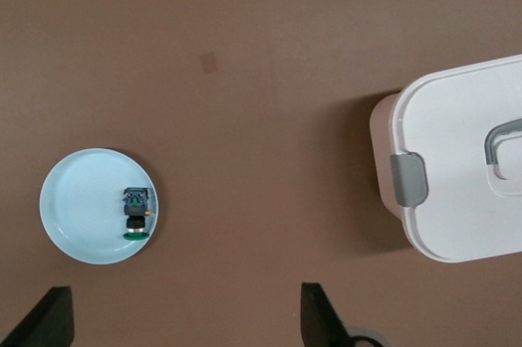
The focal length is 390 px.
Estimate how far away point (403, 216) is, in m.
0.471
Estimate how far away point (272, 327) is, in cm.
63.6
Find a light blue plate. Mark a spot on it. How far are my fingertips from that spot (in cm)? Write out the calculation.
Where the fingertips would meet: at (189, 291), depth ~ 16.4 cm
Light blue plate: at (82, 202), depth ~ 61.4 cm
Forward = object depth - fingertip depth = 61.4 - 16.4 = 45.0 cm
Right of the fingertips ~ -19.9 cm
Down from the fingertips ~ 2.9 cm
Distance = sqrt(forward**2 + right**2 + down**2) = sqrt(45.0**2 + (-19.9)**2 + 2.9**2) = 49.3 cm
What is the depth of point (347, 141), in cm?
60.8
